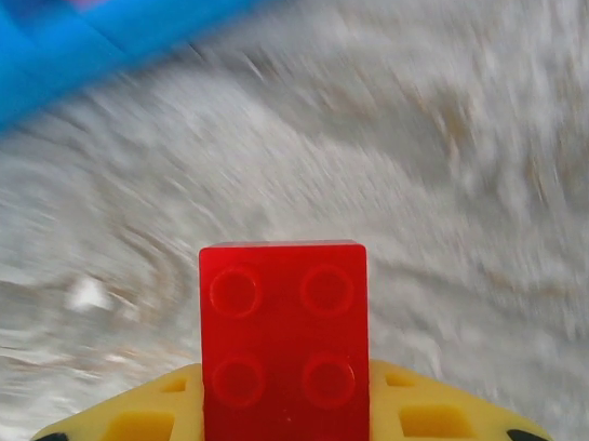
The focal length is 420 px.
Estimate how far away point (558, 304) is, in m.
0.165
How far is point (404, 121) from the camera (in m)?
0.199
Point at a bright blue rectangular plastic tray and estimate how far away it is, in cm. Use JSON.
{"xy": [15, 44], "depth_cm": 19.2}
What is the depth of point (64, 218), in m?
0.235
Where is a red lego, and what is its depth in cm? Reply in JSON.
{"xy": [286, 393], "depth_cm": 7.2}
